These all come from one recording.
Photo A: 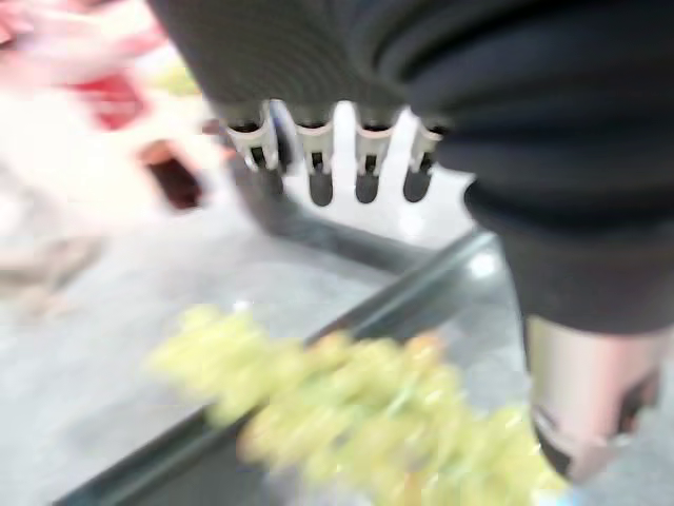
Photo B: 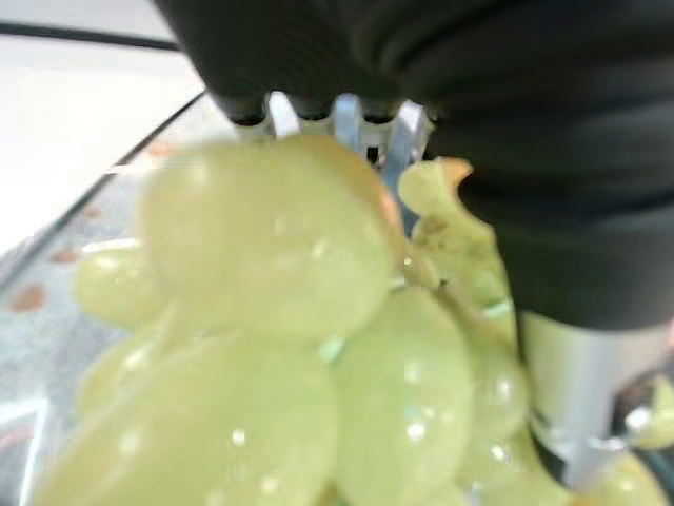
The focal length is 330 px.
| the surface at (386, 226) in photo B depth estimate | 6.5 cm. |
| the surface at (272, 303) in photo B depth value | 5.4 cm. |
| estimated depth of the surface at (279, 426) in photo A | 19.6 cm. |
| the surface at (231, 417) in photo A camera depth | 24.1 cm. |
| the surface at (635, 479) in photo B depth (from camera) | 7.4 cm. |
